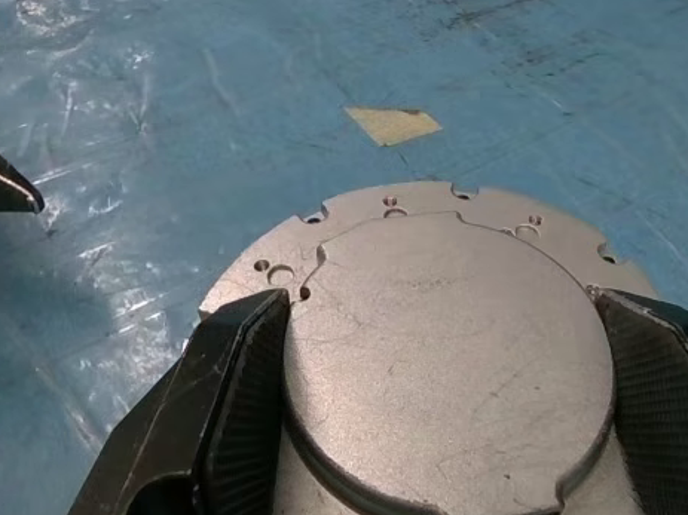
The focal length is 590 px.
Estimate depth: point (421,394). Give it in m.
0.089 metres

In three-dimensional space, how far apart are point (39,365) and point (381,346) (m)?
0.101 metres

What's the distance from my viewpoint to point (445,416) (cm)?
8.6 centimetres

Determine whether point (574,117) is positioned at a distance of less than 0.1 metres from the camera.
no

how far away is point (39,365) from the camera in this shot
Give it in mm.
153 millimetres

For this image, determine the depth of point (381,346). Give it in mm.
95 millimetres

